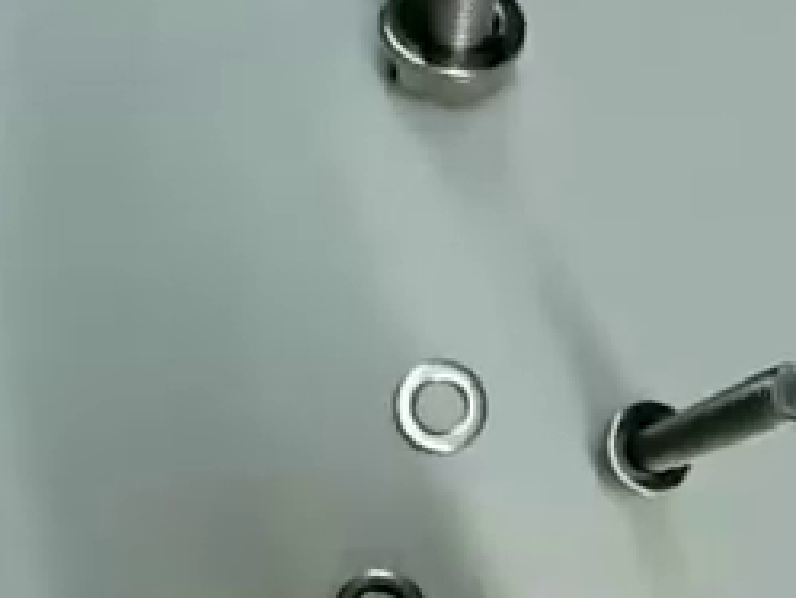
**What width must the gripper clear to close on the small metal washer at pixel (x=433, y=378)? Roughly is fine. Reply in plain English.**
My estimate is 2 cm.

